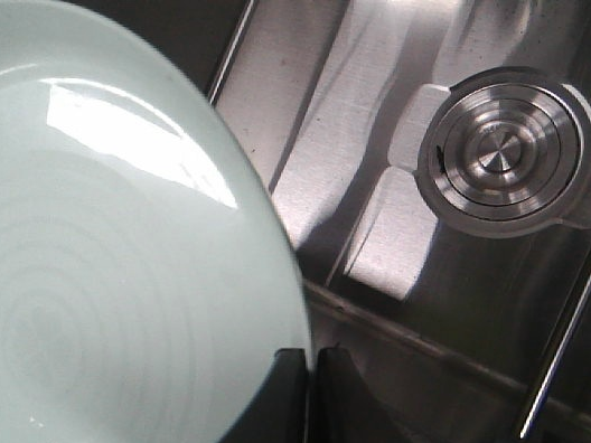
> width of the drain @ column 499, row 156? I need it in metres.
That'd be about 0.123 m.
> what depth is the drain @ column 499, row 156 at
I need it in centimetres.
Its depth is about 44.5 cm.
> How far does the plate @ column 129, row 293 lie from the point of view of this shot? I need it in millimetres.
It's 145 mm away.
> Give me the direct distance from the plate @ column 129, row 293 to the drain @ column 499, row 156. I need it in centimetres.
~37.0 cm
